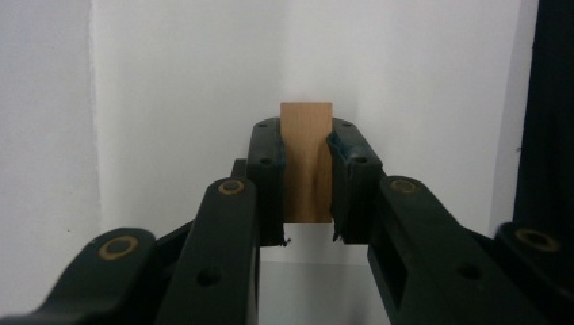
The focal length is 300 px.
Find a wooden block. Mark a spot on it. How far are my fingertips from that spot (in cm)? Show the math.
Where the fingertips would meet: pixel (300, 150), depth ≈ 10.8 cm
Wooden block: pixel (305, 117), depth ≈ 7.9 cm
Forward = object depth - fingertip depth = 7.9 - 10.8 = -2.9 cm
Right of the fingertips ≈ 0.0 cm
Down from the fingertips ≈ -0.8 cm
Distance = sqrt(forward^2 + right^2 + down^2) = sqrt((-2.9)^2 + 0.0^2 + (-0.8)^2) = 3.0 cm
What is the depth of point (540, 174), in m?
0.108
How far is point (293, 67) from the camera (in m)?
0.106
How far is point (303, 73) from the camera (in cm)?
10.6
